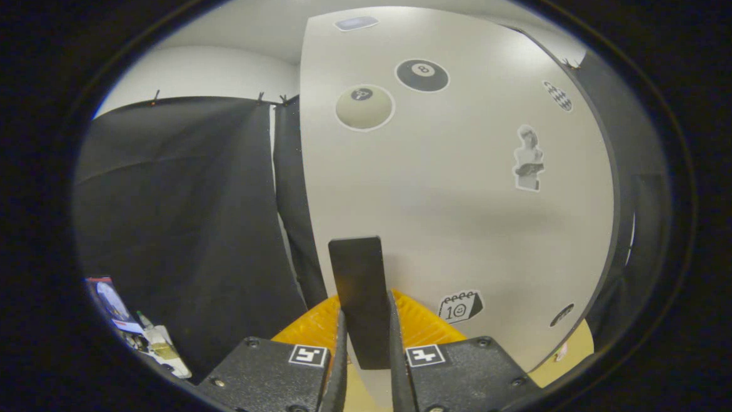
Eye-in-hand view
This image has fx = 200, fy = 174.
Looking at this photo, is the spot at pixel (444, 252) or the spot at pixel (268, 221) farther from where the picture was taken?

spot at pixel (268, 221)

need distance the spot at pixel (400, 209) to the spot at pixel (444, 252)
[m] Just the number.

0.046

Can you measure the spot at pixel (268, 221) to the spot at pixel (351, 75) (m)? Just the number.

1.153

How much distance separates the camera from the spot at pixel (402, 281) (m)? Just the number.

0.136

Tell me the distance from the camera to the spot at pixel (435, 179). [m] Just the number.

0.129

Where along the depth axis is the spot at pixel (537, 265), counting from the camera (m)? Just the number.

0.117

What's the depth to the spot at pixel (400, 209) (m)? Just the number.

0.134

